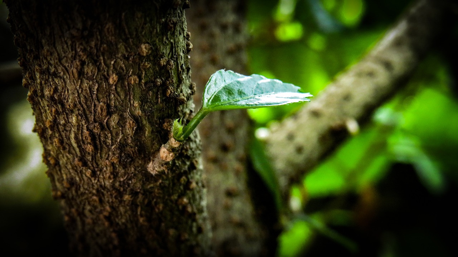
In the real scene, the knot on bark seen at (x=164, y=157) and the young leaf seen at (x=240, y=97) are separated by 3.4 cm, point to point.
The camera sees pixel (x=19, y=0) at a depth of 10.2 cm.
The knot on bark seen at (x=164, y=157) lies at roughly 11.3 cm from the camera.
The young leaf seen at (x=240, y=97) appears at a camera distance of 10.7 cm.
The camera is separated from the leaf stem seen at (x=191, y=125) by 10.2 cm.
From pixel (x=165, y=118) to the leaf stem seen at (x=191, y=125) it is 2.1 cm.
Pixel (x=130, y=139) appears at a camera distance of 11.9 cm.
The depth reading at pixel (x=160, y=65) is 11.1 cm.
